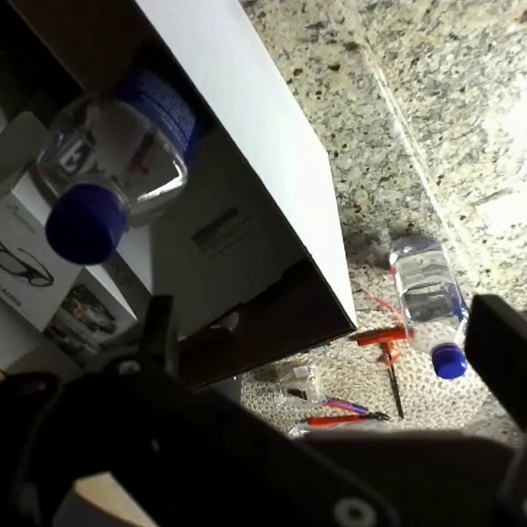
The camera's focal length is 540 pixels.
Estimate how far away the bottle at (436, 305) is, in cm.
55.8
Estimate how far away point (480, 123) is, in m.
0.662
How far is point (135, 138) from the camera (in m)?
0.247
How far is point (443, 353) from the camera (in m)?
0.525
